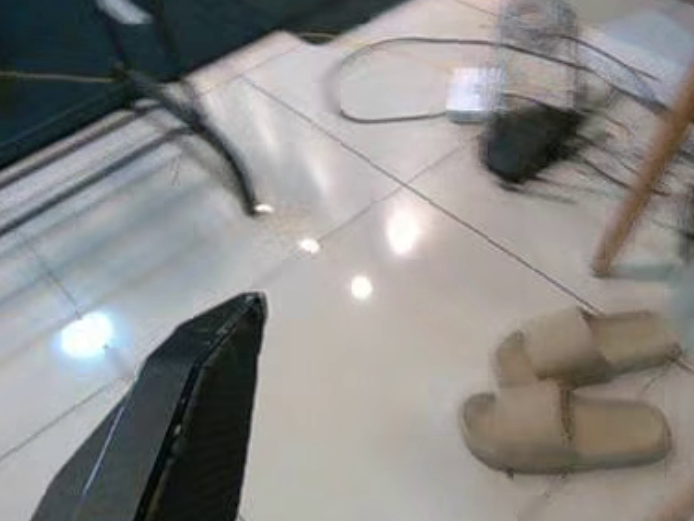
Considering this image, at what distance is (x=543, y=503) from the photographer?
2.828 feet

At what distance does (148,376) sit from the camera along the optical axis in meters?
0.09

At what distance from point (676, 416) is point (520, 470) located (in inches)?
8.25

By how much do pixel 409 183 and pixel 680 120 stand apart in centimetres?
53.8

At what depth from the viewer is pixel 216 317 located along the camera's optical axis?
103mm

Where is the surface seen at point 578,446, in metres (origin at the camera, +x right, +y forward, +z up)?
(0.276, 0.865, -0.220)

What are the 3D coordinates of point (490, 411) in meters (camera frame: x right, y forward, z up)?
(0.182, 0.926, -0.189)

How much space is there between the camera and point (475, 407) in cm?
94.1

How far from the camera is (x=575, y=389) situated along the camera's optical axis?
3.057 ft

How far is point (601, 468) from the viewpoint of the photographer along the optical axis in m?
0.87

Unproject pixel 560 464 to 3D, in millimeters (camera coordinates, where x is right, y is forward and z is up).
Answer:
(256, 873, -243)

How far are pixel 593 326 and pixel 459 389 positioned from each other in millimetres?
199

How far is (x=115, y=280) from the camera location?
1.32m

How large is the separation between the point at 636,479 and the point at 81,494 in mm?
899

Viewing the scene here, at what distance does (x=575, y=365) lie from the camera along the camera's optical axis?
0.93 metres

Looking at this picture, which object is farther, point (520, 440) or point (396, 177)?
point (396, 177)

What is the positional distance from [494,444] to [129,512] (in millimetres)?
873

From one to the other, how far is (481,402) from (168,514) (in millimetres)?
904

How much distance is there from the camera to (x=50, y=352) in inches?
48.90
